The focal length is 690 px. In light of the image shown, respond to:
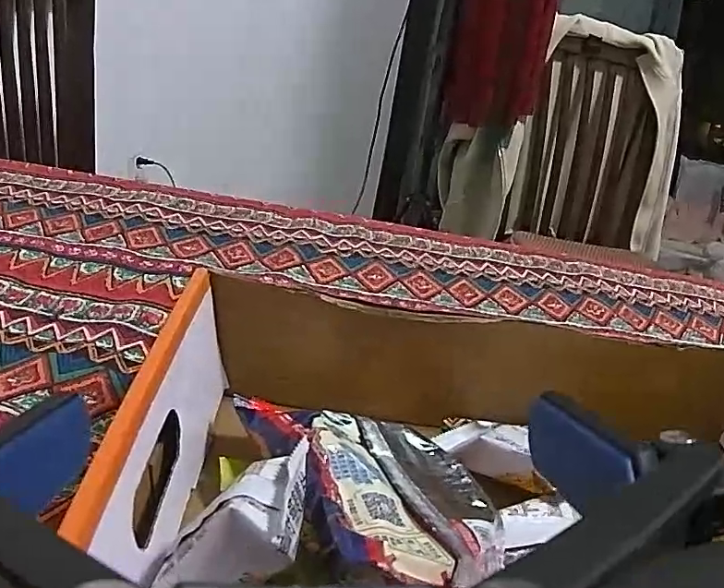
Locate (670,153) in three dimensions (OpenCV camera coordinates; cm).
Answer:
(75.7, -32.5, 154.0)

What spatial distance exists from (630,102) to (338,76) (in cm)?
77.5

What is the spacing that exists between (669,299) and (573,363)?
29.3 cm

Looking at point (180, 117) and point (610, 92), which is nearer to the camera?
point (610, 92)

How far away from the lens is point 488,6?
53.99 inches

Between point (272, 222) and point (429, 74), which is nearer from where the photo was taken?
point (272, 222)

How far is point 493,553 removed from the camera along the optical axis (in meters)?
0.218

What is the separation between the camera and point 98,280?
44.2 centimetres

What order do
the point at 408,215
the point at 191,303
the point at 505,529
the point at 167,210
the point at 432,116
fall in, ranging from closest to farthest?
1. the point at 505,529
2. the point at 191,303
3. the point at 167,210
4. the point at 432,116
5. the point at 408,215

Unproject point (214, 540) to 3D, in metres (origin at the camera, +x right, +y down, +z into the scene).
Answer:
(-0.043, 0.075, 0.195)

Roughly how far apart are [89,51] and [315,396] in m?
0.919

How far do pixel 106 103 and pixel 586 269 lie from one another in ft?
3.392

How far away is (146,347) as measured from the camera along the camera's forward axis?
0.381 metres

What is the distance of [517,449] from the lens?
1.017 ft

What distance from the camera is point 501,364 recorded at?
348mm

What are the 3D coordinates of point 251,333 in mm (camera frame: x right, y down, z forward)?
(-55, 20, 342)

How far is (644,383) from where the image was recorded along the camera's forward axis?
35.2 cm

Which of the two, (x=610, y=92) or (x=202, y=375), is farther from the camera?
(x=610, y=92)

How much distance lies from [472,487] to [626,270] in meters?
0.440

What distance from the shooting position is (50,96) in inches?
37.70

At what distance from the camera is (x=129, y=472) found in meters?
0.210

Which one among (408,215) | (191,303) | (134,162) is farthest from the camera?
(408,215)

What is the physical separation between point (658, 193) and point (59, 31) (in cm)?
137.0
